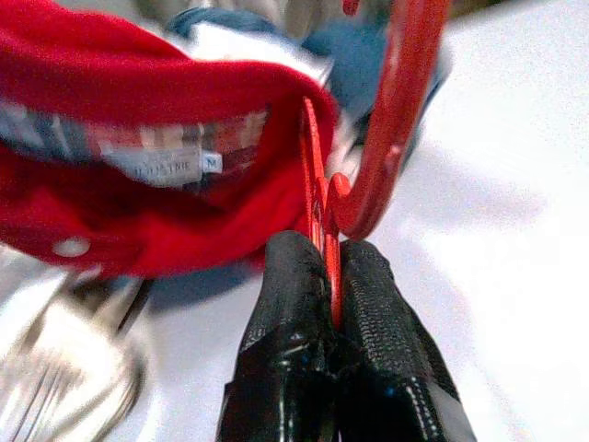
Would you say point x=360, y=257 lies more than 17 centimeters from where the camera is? No.
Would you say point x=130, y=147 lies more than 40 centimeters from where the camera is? No.
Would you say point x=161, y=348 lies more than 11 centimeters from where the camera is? Yes.
